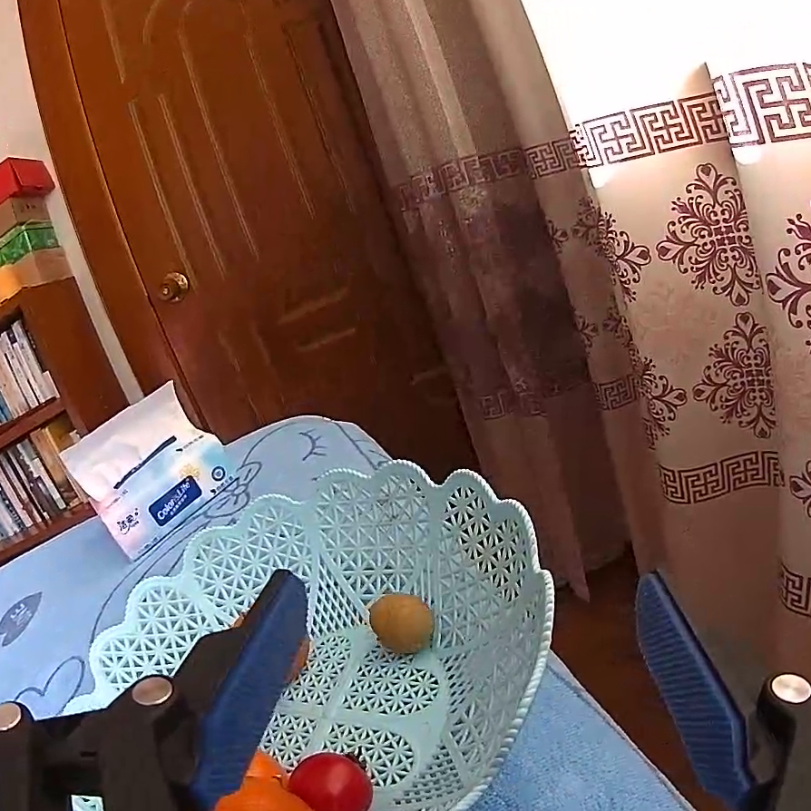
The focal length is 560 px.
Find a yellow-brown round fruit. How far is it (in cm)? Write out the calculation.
Pixel: (399, 616)
Edges: (370, 624), (433, 624)
Apparent span = 433 - 370 = 63 px
True span ≈ 2.7 cm
Distance = focal length × true span / apparent span = 560 × 2.7 / 63 = 24.0 cm
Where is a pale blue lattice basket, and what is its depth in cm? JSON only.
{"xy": [434, 722], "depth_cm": 19.6}
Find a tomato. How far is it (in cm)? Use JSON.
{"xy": [334, 784], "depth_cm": 15.3}
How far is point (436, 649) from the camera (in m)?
0.228
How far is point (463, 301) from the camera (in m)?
0.940
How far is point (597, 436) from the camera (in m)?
1.000
